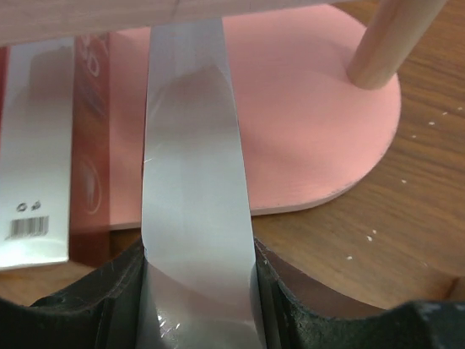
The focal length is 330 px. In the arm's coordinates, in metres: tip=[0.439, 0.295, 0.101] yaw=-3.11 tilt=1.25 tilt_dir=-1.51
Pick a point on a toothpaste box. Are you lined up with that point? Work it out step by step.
Toothpaste box: at (193, 194)
Where the gripper would land if lowered vertically: (200, 239)
Offset right in the image ≈ 0.000 m
Offset up in the image ≈ 0.009 m
Image right, in the arm's axes = (cos(yaw), sin(yaw)) = (cos(-3.11), sin(-3.11)) = (-1.000, -0.032)
Image up, in the arm's axes = (-sin(yaw), cos(yaw)) = (0.032, -1.000)
Move = offset right * image right + offset up * image up = 0.000 * (-1.000, -0.032) + 0.009 * (0.032, -1.000) = (0.000, -0.009) m
New position = tip + move = (0.439, 0.295) + (0.000, -0.009) = (0.439, 0.286) m
Length of the move = sqrt(0.000^2 + (-0.009)^2) = 0.009 m
Lined up (within 0.02 m)? 0.009 < 0.02, so yes
